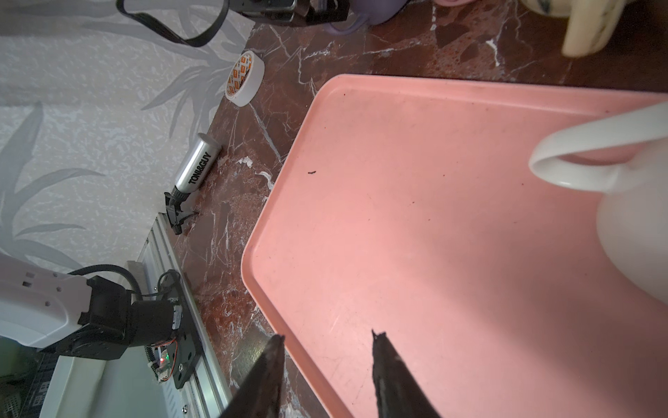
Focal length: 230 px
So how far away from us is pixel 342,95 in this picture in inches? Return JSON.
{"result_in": 11.2}
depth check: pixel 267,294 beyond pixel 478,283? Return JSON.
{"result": true}
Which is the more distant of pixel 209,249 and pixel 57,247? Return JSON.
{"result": "pixel 57,247"}
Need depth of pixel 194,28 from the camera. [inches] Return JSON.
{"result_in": 20.5}
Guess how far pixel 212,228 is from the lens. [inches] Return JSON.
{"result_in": 16.4}
